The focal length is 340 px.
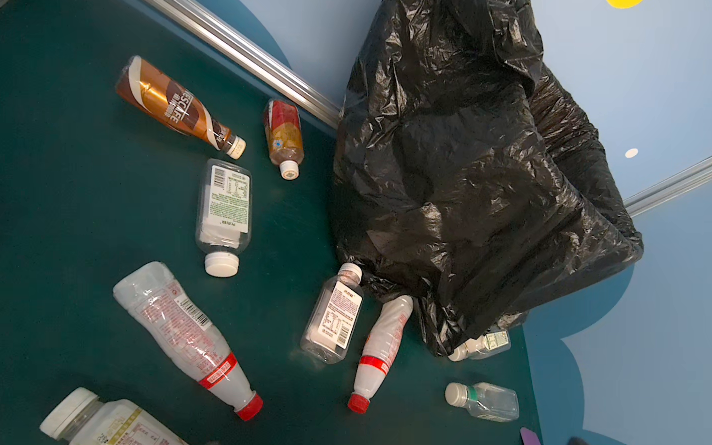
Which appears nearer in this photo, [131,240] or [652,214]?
[131,240]

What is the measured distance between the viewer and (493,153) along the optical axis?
361mm

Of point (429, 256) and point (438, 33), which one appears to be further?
point (429, 256)

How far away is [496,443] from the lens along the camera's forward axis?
2.086 ft

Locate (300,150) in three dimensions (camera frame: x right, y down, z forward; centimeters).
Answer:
(-9.4, -11.5, 62.1)

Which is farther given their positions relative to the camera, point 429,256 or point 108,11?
point 108,11

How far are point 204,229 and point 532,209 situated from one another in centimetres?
41.2

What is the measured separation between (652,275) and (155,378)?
0.996 m

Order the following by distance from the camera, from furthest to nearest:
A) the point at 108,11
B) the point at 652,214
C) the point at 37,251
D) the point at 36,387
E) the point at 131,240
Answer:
the point at 652,214 > the point at 108,11 > the point at 131,240 > the point at 37,251 > the point at 36,387

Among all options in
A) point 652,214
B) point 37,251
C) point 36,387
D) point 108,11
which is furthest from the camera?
point 652,214

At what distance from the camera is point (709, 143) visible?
68.5 centimetres

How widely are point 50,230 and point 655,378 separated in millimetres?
1060

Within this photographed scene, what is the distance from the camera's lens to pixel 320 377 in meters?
0.496

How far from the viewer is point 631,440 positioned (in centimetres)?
63.1

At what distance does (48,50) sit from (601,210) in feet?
2.633

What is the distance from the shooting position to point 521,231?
1.324ft

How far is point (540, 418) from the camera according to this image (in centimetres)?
78.1

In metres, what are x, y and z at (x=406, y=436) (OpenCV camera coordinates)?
(0.085, 0.335, 0.529)

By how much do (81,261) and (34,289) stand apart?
0.148 ft

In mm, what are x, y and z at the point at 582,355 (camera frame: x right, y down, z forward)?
(580, 317, 776)

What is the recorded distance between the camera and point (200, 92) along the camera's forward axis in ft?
1.966

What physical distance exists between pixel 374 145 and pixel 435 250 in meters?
0.168

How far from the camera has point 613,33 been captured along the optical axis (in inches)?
21.37
